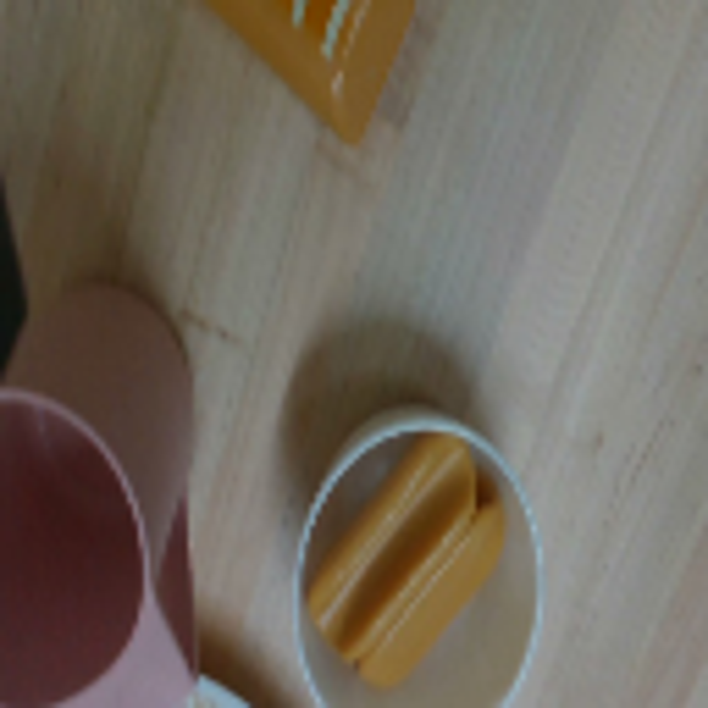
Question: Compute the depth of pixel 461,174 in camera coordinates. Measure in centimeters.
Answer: It's about 30.4cm away.

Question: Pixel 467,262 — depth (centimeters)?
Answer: Depth: 31.2cm.

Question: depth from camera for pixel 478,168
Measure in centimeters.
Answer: Around 30.3cm.

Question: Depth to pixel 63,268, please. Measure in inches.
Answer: Roughly 12.3in from the viewpoint.

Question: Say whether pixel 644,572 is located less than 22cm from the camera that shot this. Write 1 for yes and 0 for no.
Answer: 0

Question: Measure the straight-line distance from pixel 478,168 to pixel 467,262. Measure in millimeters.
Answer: Looks like 32mm.

